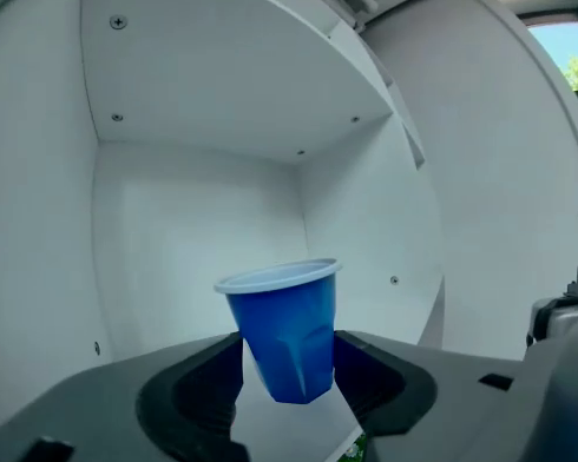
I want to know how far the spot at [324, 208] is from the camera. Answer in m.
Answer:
around 0.368 meters
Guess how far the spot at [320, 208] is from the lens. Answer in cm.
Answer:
around 37.7 centimeters
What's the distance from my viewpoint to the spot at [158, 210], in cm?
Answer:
around 22.6 centimeters
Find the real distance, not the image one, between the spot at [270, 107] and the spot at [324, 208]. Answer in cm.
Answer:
around 21.4 centimeters
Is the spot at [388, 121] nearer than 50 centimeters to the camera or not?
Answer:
yes
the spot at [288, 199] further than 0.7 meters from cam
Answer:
no
